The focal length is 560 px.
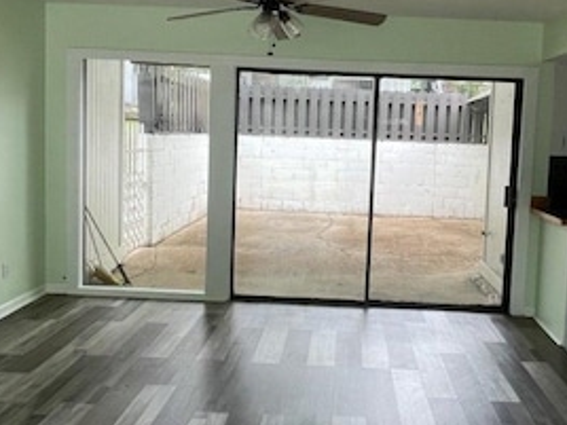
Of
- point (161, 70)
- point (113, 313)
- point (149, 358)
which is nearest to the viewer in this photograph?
point (149, 358)

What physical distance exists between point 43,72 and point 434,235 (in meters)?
4.83

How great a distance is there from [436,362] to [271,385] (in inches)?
43.3

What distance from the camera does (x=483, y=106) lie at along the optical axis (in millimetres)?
5288

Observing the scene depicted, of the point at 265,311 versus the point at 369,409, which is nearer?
the point at 369,409

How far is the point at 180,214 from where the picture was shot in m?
6.98

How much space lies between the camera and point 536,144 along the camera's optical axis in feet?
14.2

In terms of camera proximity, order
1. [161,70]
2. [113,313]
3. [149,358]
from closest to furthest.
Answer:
[149,358]
[113,313]
[161,70]

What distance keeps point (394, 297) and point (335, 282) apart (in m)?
0.59

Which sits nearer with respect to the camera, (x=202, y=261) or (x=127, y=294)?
(x=127, y=294)

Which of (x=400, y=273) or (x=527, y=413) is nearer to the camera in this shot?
(x=527, y=413)

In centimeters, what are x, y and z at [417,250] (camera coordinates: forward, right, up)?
(666, 166, -44)

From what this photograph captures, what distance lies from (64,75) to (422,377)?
11.9ft

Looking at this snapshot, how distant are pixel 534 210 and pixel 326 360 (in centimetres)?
213

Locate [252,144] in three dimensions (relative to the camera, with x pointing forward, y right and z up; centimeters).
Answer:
(569, -28, 71)

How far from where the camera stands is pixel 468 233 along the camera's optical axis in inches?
263

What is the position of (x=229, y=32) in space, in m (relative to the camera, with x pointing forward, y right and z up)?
(4.48, -0.41, 1.47)

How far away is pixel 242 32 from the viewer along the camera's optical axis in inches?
176

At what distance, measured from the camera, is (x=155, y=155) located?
6.18 metres

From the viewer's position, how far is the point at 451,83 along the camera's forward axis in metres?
5.25

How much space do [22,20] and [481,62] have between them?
11.7 feet

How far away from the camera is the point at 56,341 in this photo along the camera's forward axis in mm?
3976

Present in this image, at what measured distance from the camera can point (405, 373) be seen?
11.3 ft
